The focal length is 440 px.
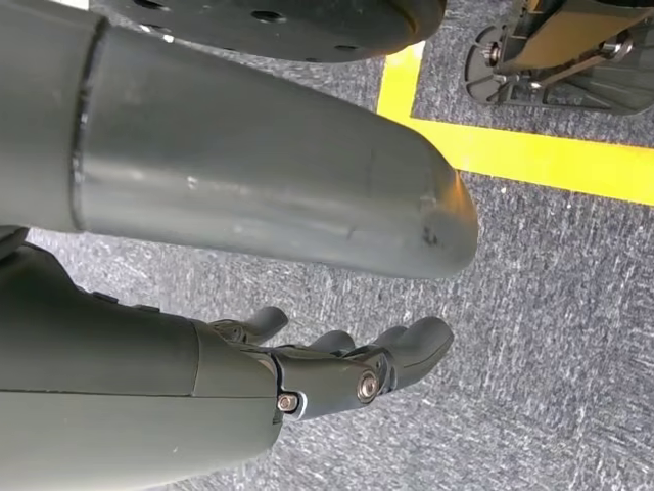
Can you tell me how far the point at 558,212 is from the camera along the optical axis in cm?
55.4

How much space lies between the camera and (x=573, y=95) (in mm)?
517

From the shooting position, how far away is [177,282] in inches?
41.68

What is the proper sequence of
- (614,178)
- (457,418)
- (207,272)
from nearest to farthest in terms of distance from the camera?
(614,178), (457,418), (207,272)

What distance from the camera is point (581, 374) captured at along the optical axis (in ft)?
1.796

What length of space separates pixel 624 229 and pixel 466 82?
0.897 feet

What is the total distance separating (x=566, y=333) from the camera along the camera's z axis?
0.557 m

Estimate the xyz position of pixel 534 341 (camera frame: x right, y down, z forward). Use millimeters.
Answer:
(276, 127, 580)

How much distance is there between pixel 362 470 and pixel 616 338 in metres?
0.470

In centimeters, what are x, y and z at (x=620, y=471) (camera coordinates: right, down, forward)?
(35.9, 27.5, 52.7)

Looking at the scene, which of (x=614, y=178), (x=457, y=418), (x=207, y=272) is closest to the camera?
(x=614, y=178)

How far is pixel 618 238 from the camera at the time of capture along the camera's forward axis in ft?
1.694

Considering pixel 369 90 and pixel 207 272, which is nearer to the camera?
pixel 369 90

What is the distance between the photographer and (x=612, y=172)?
515 millimetres

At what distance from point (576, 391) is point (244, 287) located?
609mm

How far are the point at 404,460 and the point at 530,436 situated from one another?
21.5 cm

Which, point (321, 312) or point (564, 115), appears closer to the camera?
point (564, 115)

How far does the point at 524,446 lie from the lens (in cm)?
59.4

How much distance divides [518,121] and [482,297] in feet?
0.793

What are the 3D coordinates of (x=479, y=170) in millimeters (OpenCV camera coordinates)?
(212, -104, 611)

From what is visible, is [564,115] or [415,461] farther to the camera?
[415,461]

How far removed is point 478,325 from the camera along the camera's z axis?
625 mm

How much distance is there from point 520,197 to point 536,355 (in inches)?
8.28
